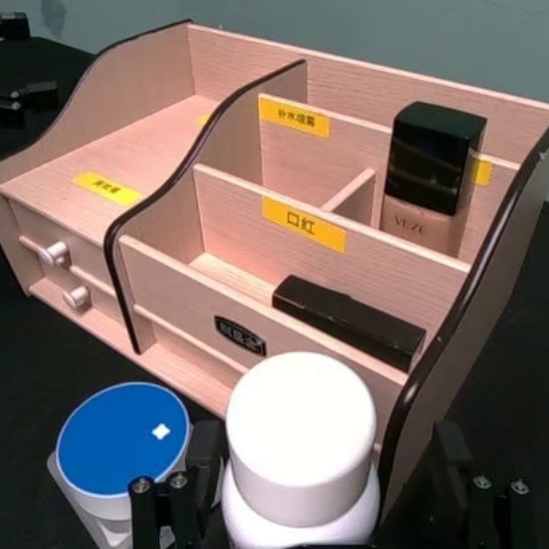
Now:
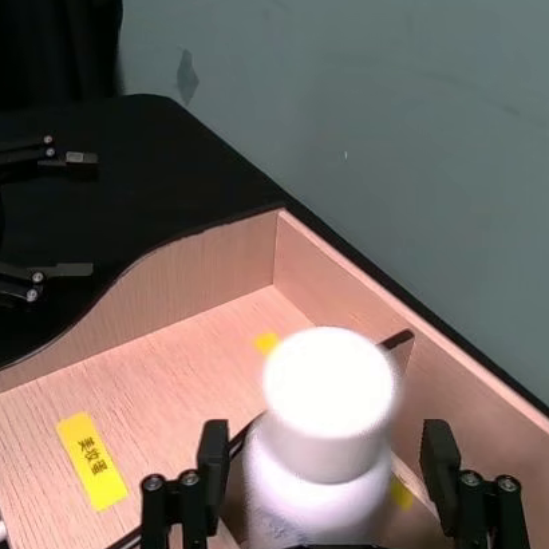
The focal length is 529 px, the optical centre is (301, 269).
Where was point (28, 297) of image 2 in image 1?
[13, 107]
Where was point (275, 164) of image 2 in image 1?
hidden
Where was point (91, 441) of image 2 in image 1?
[102, 181]
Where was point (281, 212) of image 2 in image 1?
[190, 24]
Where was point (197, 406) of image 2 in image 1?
[169, 154]
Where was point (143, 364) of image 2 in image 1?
[119, 145]
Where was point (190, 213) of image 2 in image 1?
hidden
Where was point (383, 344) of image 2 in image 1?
[287, 67]
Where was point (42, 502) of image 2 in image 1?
[84, 210]
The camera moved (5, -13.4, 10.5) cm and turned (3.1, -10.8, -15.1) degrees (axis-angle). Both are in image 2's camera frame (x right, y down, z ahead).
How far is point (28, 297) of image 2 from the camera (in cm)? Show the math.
Match in image 1: (13, 107)
Lens distortion: small
Without the rotation = (13, 107) rotated by (-3.1, 10.8, 15.1) degrees = (177, 97)
Parallax in y = 97 − 297 = -200 px
Pixels from centre = 97 − 269 = -172 px
Depth = (focal length × move down − pixels from centre × move ahead) ÷ parallax = (529 × (-13.4) − (-172) × 10.5) ÷ (-200) = (-7088.6 − (-1806)) ÷ (-200) = -5282.6 ÷ (-200) = 26.4 cm
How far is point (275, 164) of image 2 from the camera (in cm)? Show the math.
Match in image 1: hidden, so can't triangulate
Estimated depth ≈ 61.7 cm
